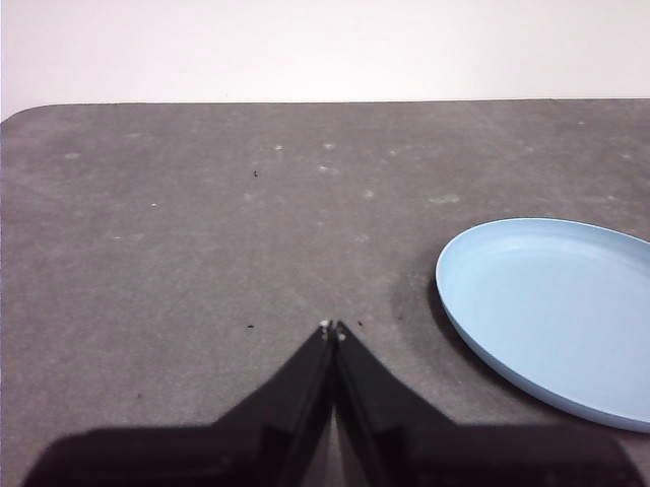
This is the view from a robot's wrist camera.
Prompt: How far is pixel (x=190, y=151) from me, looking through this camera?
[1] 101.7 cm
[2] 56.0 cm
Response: [2] 56.0 cm

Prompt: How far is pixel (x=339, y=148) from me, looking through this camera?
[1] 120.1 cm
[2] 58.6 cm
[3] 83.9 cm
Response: [2] 58.6 cm

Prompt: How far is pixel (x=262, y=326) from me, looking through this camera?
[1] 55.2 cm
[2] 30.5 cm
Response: [2] 30.5 cm

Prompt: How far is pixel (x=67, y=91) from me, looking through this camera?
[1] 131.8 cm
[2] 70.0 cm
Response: [2] 70.0 cm

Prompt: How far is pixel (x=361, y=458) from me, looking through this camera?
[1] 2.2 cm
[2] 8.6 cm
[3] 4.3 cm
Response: [2] 8.6 cm

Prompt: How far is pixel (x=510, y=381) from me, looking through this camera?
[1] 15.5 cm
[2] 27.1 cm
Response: [2] 27.1 cm

